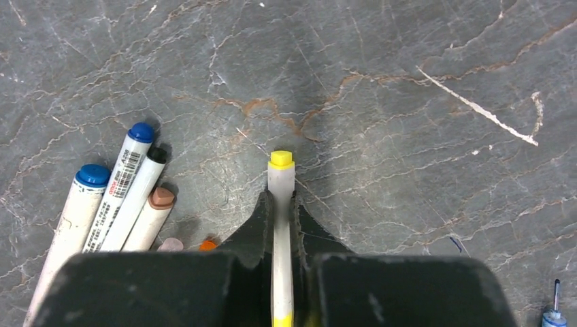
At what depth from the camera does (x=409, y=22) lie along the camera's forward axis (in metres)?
0.129

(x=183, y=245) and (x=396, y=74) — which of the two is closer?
(x=396, y=74)

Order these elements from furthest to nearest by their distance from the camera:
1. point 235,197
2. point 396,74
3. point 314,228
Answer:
1. point 235,197
2. point 396,74
3. point 314,228

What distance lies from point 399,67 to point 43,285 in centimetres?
21.9

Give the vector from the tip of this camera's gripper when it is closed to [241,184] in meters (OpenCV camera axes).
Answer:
(-0.022, -0.006, 0.004)

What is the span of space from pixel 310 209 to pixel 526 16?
0.422 feet

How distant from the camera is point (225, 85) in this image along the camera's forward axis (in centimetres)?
14.1

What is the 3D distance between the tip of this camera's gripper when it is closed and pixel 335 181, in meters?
0.028

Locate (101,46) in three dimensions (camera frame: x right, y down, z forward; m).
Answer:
(-0.089, -0.056, 0.140)

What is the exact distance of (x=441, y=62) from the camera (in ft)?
0.432

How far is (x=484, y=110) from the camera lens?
0.136 m

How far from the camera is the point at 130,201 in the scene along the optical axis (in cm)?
14.8

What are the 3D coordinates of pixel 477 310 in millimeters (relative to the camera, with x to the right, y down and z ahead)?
(20, 15, 31)

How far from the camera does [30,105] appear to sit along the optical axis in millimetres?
150

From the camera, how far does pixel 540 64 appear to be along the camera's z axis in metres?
0.129

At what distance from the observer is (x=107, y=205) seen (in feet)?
0.489

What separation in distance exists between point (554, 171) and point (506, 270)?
0.185 ft

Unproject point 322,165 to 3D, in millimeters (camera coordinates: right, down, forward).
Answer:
(18, 1, 148)

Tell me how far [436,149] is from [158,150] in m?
0.137

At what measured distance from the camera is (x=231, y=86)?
0.141 metres

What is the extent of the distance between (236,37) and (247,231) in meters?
0.090

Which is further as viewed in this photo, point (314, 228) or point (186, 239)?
point (186, 239)

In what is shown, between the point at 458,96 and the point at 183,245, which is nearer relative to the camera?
the point at 458,96

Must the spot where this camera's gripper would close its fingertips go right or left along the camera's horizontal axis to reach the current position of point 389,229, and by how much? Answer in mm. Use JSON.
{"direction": "right", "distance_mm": 56}

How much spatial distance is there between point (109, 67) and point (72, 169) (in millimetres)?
60

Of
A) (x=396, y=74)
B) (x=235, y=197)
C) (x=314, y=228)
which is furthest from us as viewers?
(x=235, y=197)

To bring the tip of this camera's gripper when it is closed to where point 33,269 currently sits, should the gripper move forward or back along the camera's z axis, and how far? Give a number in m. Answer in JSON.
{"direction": "forward", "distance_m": 0.027}
